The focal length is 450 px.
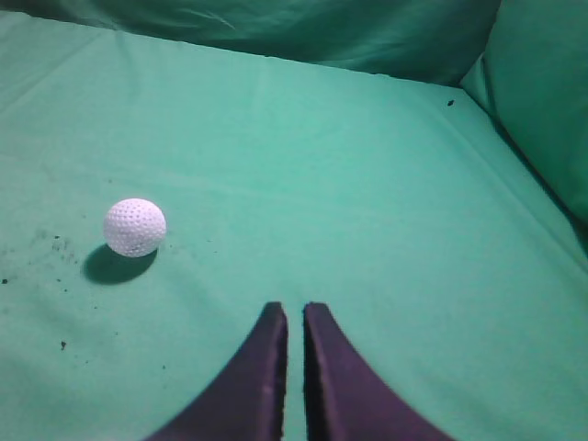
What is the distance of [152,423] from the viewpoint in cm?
23.0

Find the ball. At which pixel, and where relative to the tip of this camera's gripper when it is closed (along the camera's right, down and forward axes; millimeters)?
(134, 227), offset (-101, -11, 164)

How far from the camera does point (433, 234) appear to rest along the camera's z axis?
384mm

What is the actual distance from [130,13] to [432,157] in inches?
17.41

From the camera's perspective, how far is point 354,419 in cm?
6.7

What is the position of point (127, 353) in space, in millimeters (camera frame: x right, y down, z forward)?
(-94, 83, 253)

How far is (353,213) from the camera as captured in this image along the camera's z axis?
1.276ft

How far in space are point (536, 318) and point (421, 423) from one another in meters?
0.30

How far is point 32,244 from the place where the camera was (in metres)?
0.30

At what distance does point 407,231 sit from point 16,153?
329 millimetres

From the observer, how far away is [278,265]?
1.068 feet

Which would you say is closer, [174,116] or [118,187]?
[118,187]

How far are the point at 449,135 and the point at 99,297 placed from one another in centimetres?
41.1

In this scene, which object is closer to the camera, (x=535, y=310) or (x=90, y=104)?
(x=535, y=310)

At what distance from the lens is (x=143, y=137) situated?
42.7 cm

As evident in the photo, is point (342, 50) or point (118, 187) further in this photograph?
point (342, 50)

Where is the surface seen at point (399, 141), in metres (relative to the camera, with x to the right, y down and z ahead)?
(0.114, -0.070, 0.501)

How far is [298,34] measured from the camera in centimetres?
59.8
